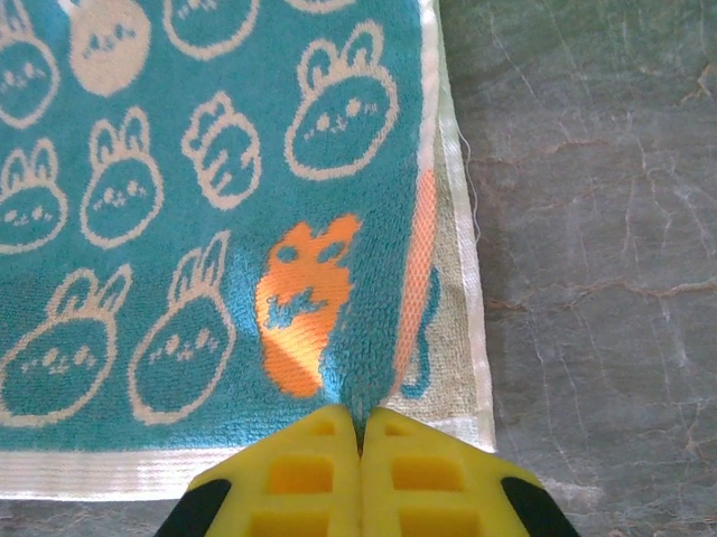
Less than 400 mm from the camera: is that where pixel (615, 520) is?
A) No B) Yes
B)
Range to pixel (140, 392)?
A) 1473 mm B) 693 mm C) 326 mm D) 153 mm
D)
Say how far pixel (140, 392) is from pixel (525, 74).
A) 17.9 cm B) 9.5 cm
A)
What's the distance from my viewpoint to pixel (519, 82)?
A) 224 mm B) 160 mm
B)
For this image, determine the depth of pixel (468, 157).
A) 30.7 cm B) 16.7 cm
B)
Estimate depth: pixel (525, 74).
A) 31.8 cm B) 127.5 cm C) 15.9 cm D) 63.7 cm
C)
